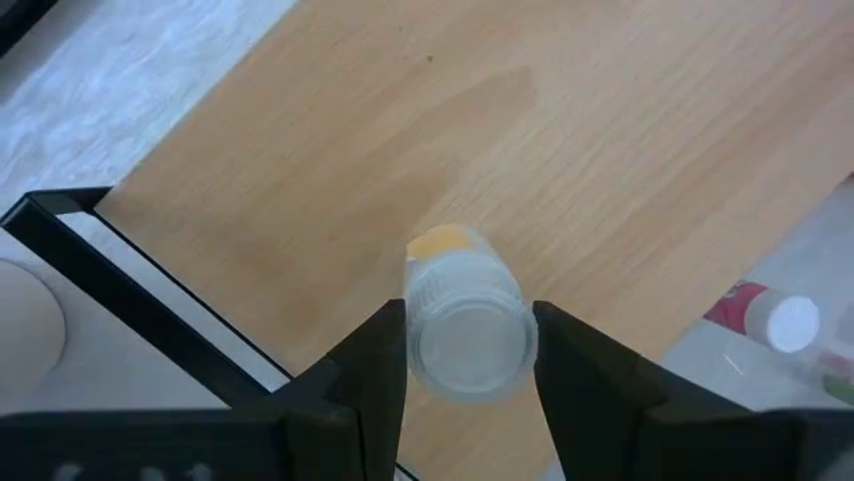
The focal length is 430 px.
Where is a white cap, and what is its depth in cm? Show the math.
Location: (781, 315)
Edges: (776, 349), (788, 294)
Span in pixels = √((788 - 776)² + (349 - 294)²) = 56 px
Physical span ≈ 3.6 cm
Depth = focal length × physical span / span in pixels = 430 × 3.6 / 56 = 27.6 cm
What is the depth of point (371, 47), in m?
0.148
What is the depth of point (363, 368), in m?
0.070
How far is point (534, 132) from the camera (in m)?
0.160
